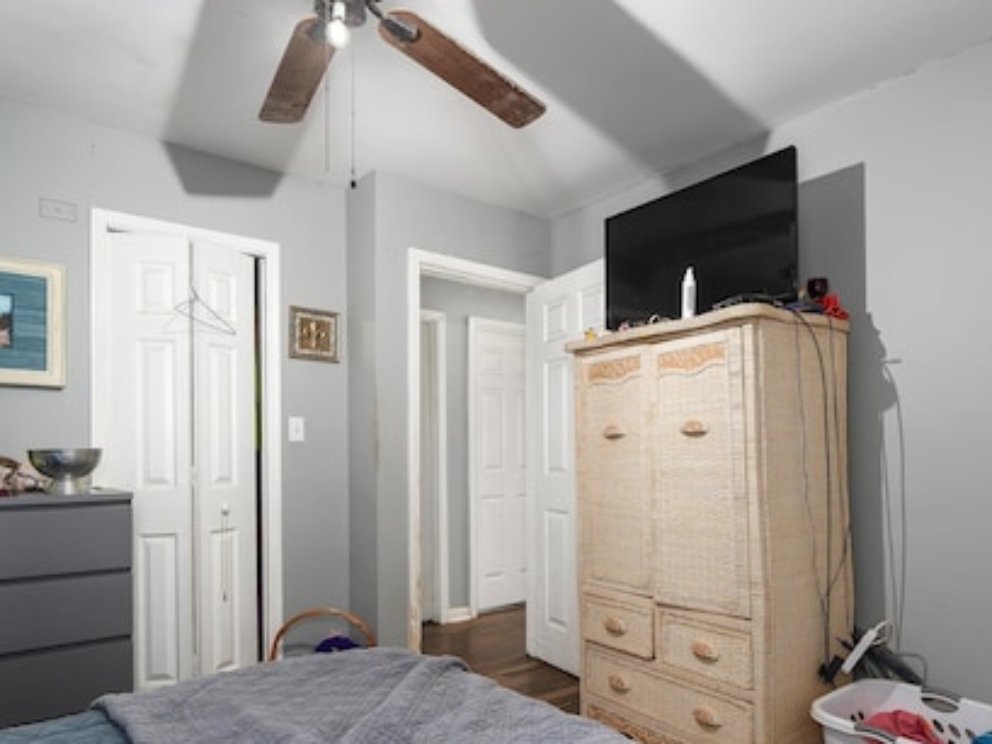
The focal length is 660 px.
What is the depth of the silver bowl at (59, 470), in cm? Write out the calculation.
Edges: (28, 459), (101, 458)
Physical size ≈ 25.9 cm
Apparent size = √((101 - 28)² + (459 - 458)²) = 73 px
Distance from the camera = focal length × physical size / apparent size = 660 × 25.9 / 73 = 234.2 cm
